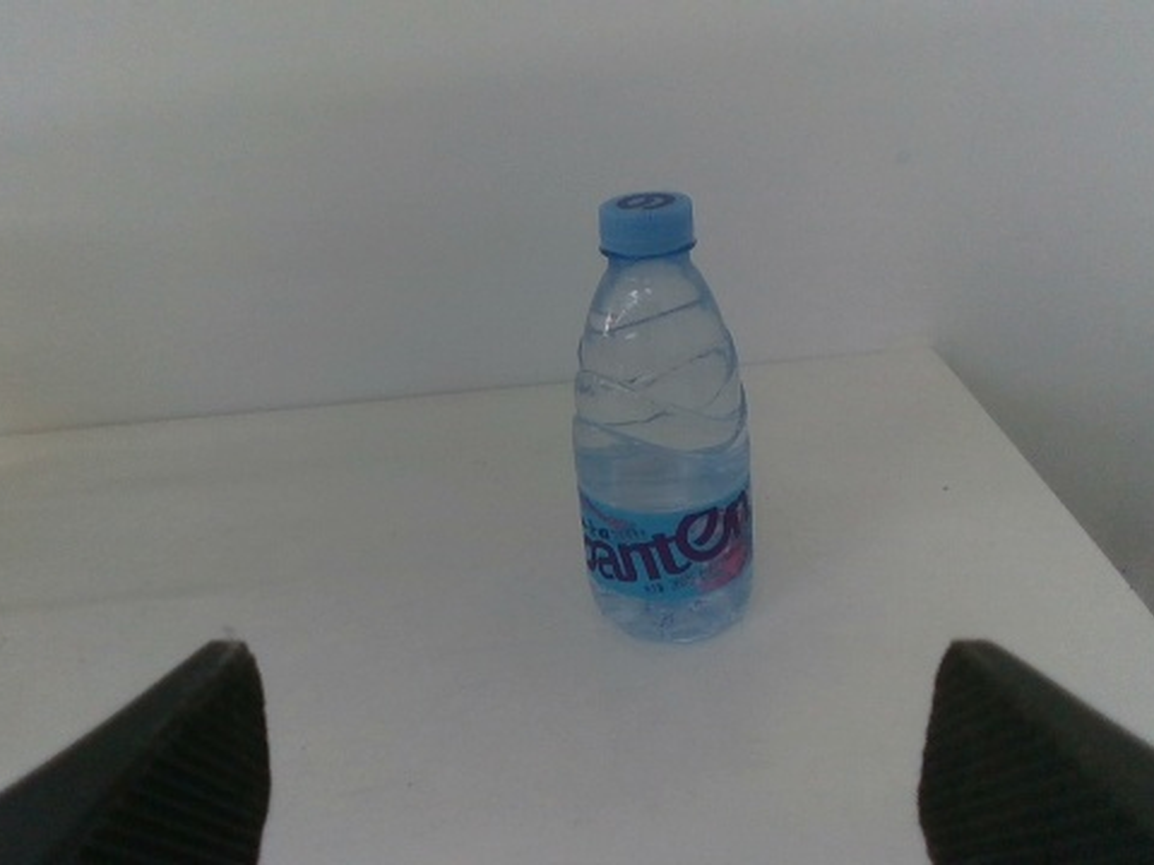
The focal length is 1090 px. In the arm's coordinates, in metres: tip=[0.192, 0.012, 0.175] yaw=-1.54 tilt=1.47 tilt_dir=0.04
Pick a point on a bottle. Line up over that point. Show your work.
Bottle: pixel (659, 431)
Spot straight below the gripper: below the image
Gap right in the image ≈ 0.027 m
Gap up in the image ≈ 0.241 m
Image right, in the arm's axes = (cos(yaw), sin(yaw)) = (cos(-1.54), sin(-1.54)) = (0.031, -1.000)
Image up, in the arm's axes = (-sin(yaw), cos(yaw)) = (1.000, 0.031)
Move = gap right * image right + gap up * image up = 0.027 * (0.031, -1.000) + 0.241 * (1.000, 0.031) = (0.242, -0.020) m
New position = tip + move = (0.192, 0.012) + (0.242, -0.020) = (0.434, -0.008) m
Distance to move = sqrt(0.242^2 + (-0.020)^2) = 0.243 m
Lined up before moving (within 0.02 m)? 0.243 >= 0.02, so no
